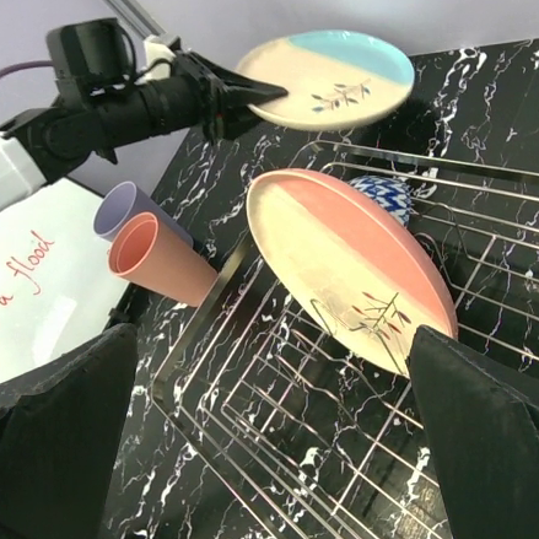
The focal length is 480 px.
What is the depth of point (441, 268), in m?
0.469
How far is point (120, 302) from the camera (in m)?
0.740
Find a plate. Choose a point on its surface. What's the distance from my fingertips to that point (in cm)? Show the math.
Where the fingertips would meet: at (267, 336), depth ≈ 14.9 cm
Plate: at (346, 79), depth ≈ 55.4 cm
Forward = object depth - fingertip depth = 55.4 - 14.9 = 40.5 cm
Right of the fingertips ≈ 8.6 cm
Down from the fingertips ≈ -24.5 cm
Total distance = √(forward² + right² + down²) = √(40.5² + 8.6² + (-24.5)²) = 48.1 cm
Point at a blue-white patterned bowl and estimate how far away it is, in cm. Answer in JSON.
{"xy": [387, 192], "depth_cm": 42.1}
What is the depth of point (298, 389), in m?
0.501
